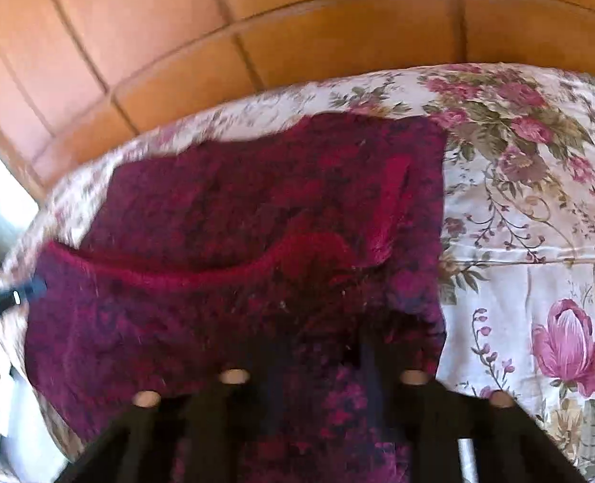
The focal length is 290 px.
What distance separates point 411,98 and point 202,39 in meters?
0.388

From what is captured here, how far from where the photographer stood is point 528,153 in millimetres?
230

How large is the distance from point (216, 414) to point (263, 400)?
0.68 inches

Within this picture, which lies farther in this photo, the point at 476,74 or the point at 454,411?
the point at 476,74

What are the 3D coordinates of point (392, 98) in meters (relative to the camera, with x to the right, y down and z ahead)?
(0.122, -0.191, 0.341)

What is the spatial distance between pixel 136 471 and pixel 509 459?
0.279ft

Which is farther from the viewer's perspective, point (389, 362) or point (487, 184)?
point (487, 184)

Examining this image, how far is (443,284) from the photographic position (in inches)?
7.07

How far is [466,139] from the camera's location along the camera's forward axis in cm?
26.6

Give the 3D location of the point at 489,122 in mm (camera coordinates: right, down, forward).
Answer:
(223, -144, 272)

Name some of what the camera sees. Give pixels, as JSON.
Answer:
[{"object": "garment", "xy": [250, 199]}]

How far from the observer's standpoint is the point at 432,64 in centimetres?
40.9

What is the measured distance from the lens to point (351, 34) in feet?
1.304

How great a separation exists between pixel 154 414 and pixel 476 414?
0.090m

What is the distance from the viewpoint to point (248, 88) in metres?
0.520

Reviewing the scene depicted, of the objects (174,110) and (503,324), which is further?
(174,110)

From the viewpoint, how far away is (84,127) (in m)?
0.601

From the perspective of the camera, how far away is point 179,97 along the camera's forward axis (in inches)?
21.23
